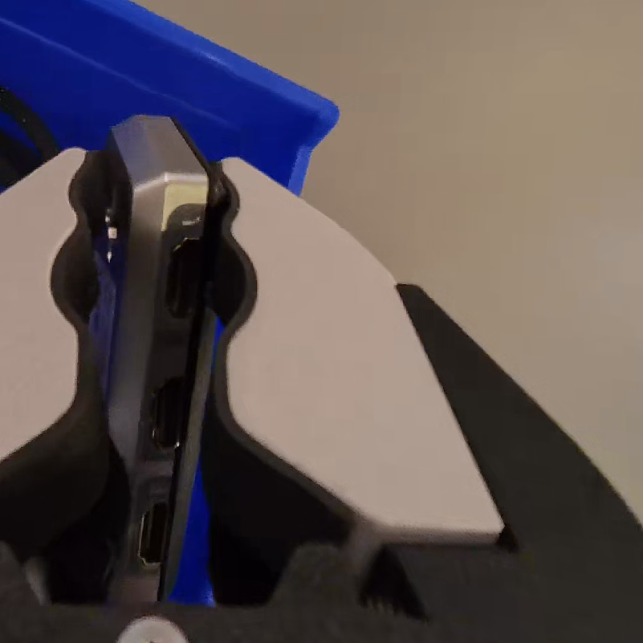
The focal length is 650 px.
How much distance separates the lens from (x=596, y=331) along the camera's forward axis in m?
0.369

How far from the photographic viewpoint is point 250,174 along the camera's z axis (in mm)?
115

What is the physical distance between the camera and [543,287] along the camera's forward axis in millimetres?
354

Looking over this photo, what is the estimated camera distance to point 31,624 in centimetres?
5.1

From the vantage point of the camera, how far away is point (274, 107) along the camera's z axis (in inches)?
6.72

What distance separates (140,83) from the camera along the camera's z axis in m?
0.169

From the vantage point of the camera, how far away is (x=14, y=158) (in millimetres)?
194
